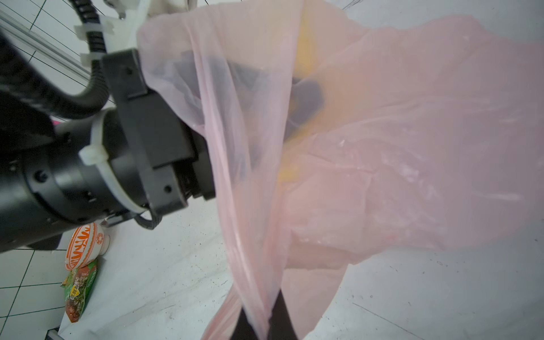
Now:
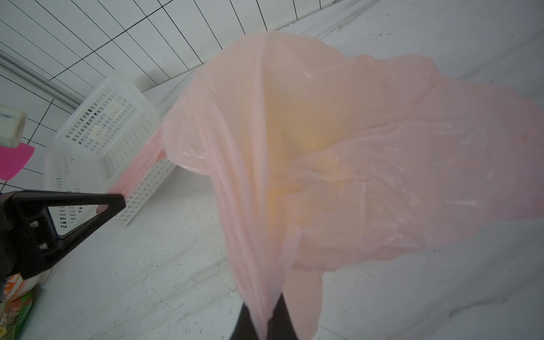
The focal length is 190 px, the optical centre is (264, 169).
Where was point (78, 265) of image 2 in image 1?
[131, 240]
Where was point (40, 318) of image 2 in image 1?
[103, 283]
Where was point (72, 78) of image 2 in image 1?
hidden
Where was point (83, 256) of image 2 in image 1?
[134, 233]
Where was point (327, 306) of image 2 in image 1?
[385, 295]
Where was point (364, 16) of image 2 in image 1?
out of view
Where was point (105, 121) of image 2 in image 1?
hidden
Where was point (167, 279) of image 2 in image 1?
[210, 257]
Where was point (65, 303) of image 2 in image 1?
[122, 273]
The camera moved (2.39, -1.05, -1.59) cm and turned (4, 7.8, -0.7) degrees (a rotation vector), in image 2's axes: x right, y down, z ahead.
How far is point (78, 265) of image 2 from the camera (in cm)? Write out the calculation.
In image 1: (131, 240)
Lens distortion: small, but non-square pixels can throw off triangulation
Depth by eye ≈ 41.9 cm
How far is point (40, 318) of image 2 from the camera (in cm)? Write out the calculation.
In image 1: (103, 283)
Lens distortion: small, but non-square pixels can throw off triangulation
Depth by eye ≈ 40.1 cm
